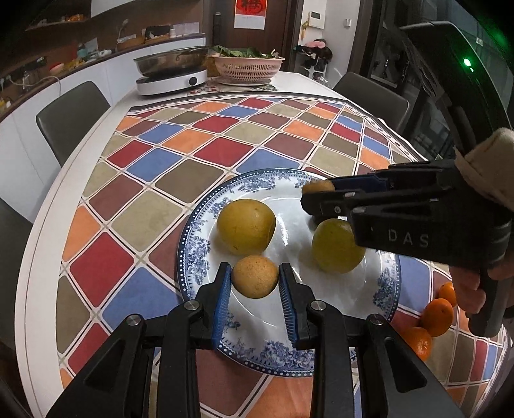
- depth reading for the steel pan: 39.9 centimeters.
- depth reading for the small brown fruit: 10.3 centimeters.
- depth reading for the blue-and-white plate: 16.1 centimeters.
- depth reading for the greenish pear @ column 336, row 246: 14.2 centimeters.
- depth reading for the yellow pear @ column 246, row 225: 14.6 centimeters.
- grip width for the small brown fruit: 2.6 centimeters.
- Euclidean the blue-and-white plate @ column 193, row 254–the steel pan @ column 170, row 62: 56.9 centimeters.
